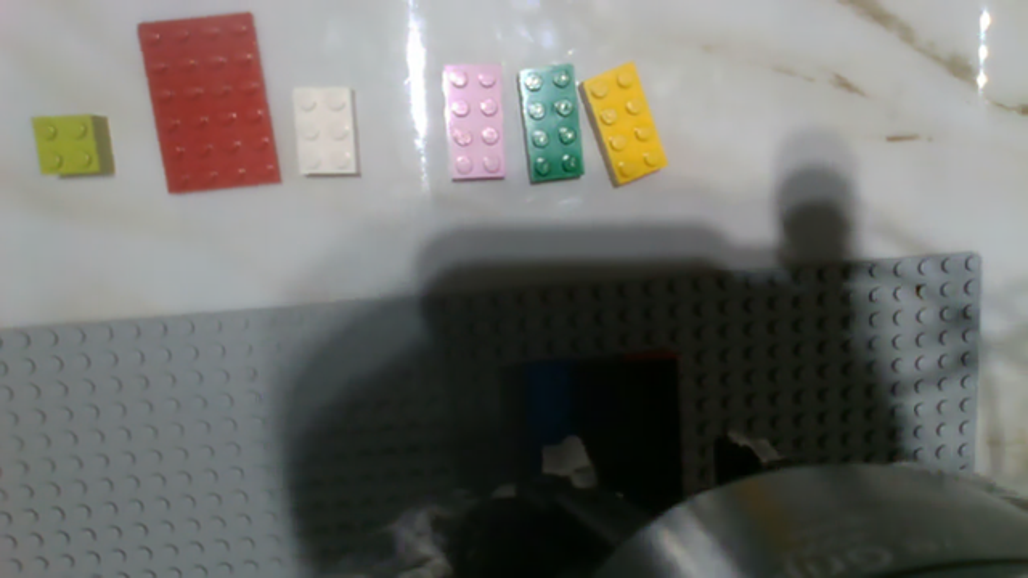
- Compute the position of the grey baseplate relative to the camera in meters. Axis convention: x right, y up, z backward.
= (-0.093, -0.045, -0.228)
